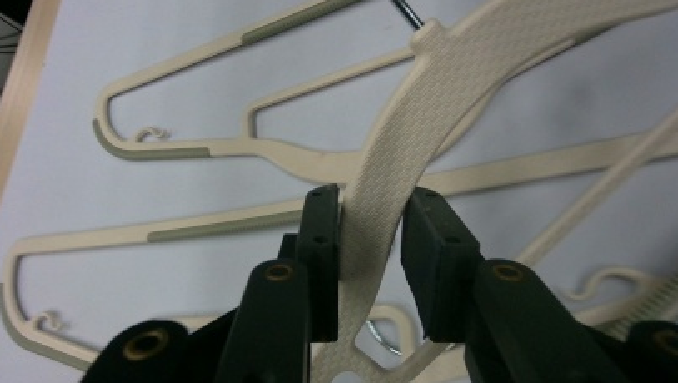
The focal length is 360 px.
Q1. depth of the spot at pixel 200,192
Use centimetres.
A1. 22.2 cm

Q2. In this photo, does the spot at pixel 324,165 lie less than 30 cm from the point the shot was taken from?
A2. yes

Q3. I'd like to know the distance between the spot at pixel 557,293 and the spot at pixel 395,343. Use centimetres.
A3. 7.1 cm

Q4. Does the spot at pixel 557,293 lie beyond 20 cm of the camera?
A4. no

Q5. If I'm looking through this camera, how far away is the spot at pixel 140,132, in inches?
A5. 10.0 in

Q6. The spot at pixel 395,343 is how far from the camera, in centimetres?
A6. 16.1 cm

